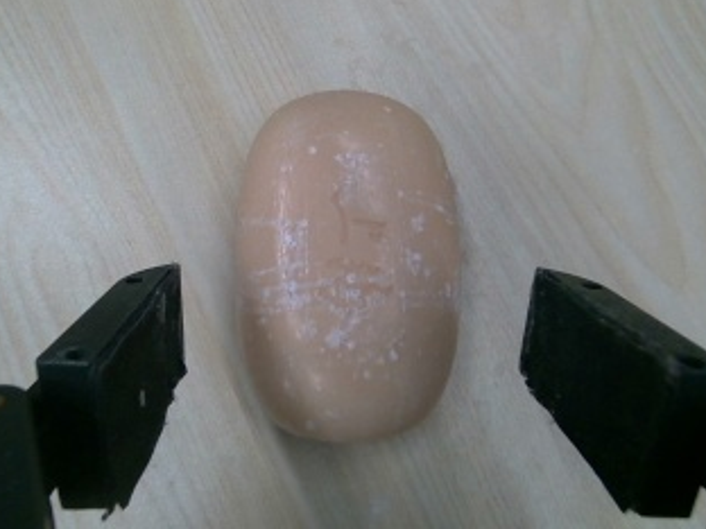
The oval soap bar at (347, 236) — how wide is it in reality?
5.5cm.

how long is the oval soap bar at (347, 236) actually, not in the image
9.0cm.

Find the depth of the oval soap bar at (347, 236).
12.0cm.

